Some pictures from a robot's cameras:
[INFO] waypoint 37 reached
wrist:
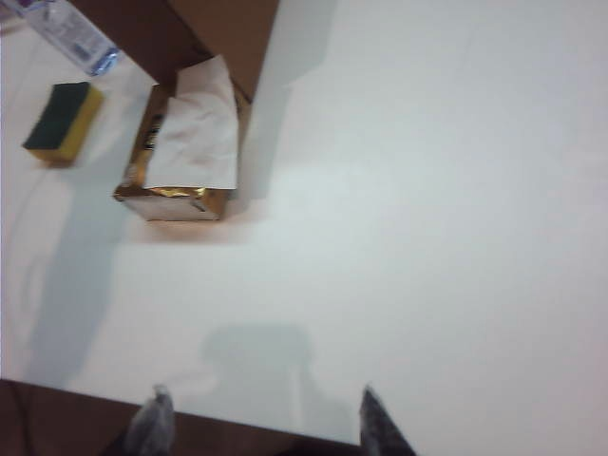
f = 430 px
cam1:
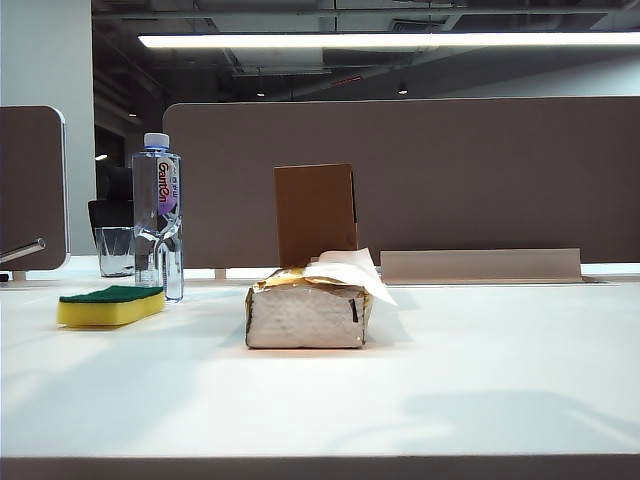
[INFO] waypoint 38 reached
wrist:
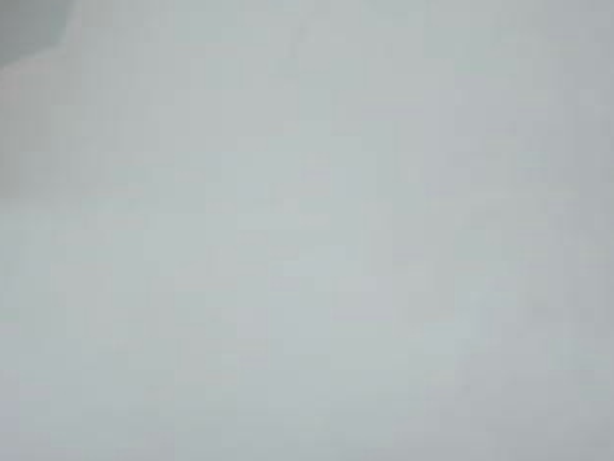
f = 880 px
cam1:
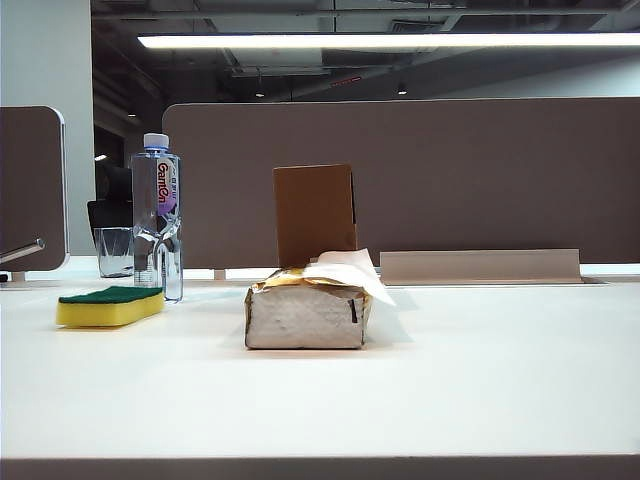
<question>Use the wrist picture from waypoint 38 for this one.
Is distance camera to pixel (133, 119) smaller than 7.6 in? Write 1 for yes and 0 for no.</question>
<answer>0</answer>
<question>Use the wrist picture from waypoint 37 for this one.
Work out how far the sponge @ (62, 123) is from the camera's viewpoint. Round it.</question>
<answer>22 in</answer>
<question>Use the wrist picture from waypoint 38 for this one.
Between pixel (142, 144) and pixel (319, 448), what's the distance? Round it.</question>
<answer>8 in</answer>
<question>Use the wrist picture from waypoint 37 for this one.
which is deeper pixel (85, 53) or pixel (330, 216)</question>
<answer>pixel (85, 53)</answer>
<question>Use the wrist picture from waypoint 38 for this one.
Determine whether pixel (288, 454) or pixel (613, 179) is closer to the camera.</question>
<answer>pixel (288, 454)</answer>
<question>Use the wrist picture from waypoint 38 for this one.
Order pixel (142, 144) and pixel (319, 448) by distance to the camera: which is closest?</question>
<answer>pixel (319, 448)</answer>
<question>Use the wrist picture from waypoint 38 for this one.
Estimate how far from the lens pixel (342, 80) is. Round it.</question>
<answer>19 in</answer>
